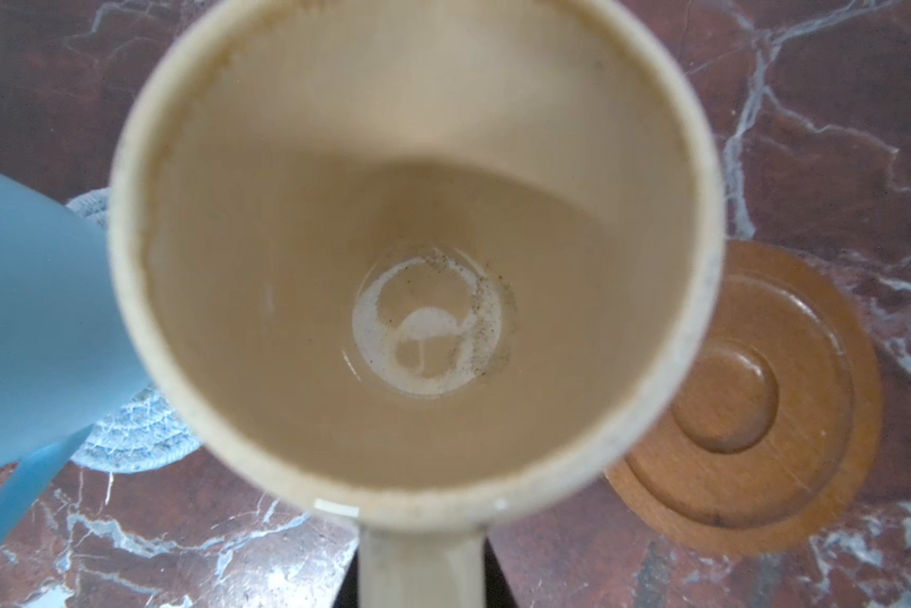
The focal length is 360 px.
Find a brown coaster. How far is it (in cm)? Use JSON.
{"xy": [748, 467], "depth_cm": 13.7}
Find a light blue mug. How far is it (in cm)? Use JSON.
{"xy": [31, 363], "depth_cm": 8.5}
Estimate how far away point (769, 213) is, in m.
0.148
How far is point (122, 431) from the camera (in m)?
0.145
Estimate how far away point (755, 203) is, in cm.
14.8
